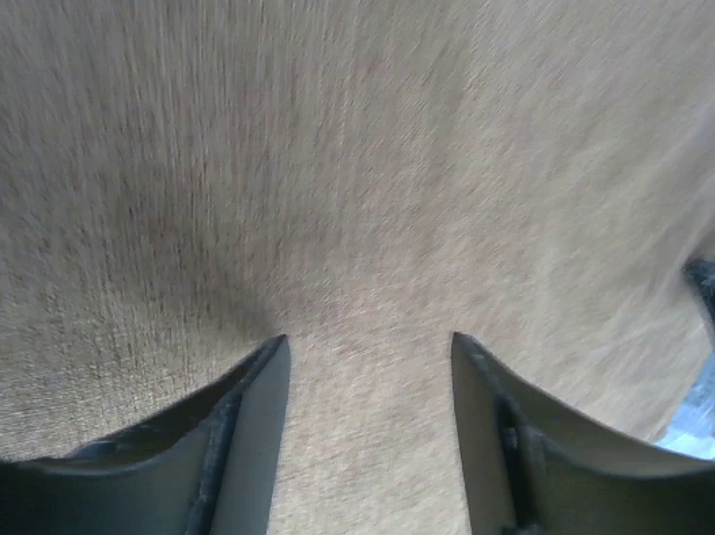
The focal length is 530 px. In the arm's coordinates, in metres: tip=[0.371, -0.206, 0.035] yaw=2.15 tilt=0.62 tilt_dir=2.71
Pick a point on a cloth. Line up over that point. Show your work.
Cloth: at (362, 156)
Going straight down, the gripper lands at: (329, 306)
Error right in the image ≈ 0.011 m
Error up in the image ≈ 0.046 m
Image right, in the arm's axes = (cos(yaw), sin(yaw)) = (cos(2.15), sin(2.15)) = (-0.547, 0.837)
Image up, in the arm's axes = (-sin(yaw), cos(yaw)) = (-0.837, -0.547)
Move = error right * image right + error up * image up = 0.011 * (-0.547, 0.837) + 0.046 * (-0.837, -0.547) = (-0.045, -0.016) m
Target = tip + move = (0.371, -0.206) + (-0.045, -0.016) = (0.326, -0.222) m
Distance to move = sqrt((-0.045)^2 + (-0.016)^2) = 0.048 m
Lined up already (within 0.02 m)? 0.048 >= 0.02, so no
